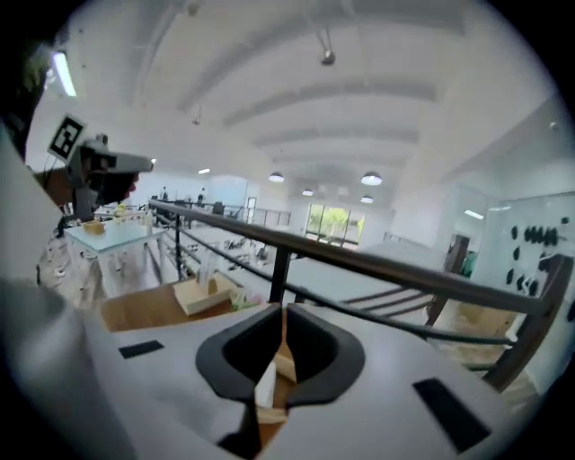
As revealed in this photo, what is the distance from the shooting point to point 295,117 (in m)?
2.995

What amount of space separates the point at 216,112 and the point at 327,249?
15.394 feet

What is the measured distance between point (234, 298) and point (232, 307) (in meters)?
0.036

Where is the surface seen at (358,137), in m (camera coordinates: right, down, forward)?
(2.081, -2.743, 3.236)

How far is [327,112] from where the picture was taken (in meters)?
2.609

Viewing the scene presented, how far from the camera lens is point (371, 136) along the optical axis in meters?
2.976

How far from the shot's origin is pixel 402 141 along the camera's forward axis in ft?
8.594

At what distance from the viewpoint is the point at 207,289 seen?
43.6cm

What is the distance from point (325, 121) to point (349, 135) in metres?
0.837

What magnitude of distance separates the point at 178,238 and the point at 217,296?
1.232 m

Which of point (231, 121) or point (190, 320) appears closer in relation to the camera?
point (190, 320)

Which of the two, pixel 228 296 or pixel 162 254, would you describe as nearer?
pixel 228 296

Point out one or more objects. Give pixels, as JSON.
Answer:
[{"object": "tissue", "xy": [267, 386]}]

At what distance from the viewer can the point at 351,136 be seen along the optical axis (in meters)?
3.272

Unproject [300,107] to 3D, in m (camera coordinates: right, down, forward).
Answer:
(0.309, -3.006, 2.593)

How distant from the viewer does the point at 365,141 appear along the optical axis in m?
3.299

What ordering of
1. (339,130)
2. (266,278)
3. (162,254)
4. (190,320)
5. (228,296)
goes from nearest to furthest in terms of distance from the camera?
(190,320)
(228,296)
(266,278)
(162,254)
(339,130)

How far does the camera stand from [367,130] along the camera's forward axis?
2.824 m
